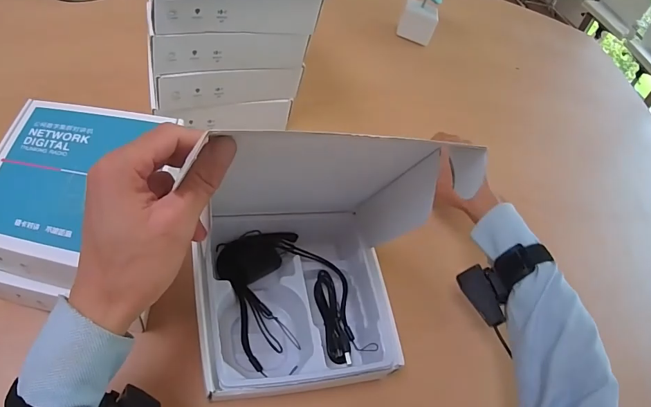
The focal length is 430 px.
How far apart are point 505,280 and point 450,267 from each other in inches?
3.64

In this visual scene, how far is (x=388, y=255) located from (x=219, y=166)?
283 millimetres

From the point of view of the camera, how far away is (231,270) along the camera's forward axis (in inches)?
16.67

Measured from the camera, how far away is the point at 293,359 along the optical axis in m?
0.384

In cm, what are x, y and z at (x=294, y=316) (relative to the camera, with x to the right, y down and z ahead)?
(-2.8, 10.9, 40.1)

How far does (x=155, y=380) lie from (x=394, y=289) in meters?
0.266

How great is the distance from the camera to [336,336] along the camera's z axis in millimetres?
404

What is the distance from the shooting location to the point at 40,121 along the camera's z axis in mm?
346

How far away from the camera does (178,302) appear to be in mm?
380

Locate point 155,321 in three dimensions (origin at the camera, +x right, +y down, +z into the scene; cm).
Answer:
(-16.0, 11.2, 37.1)

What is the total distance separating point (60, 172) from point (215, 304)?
0.185 m

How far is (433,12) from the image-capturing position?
768 millimetres

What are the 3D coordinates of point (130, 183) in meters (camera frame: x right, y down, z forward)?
(-0.106, -0.012, 0.216)

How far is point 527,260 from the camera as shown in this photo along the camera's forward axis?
1.288ft

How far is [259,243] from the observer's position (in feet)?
1.436

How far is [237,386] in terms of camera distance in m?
0.322

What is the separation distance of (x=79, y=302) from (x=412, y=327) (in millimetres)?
332

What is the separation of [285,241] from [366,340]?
0.132 m
